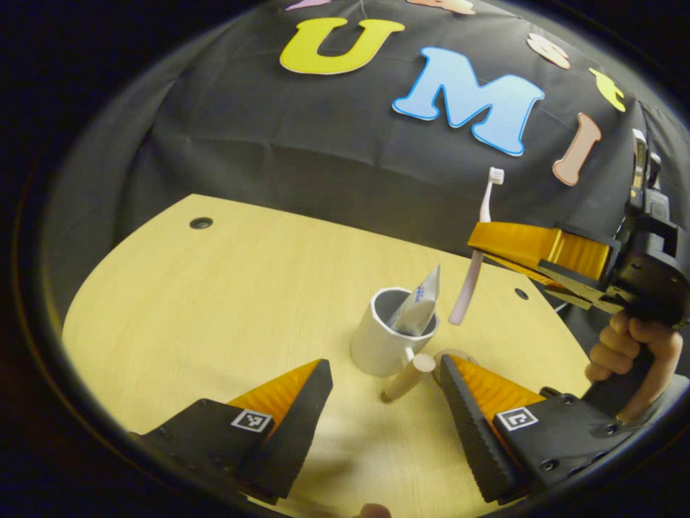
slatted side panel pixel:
No slatted side panel in view.
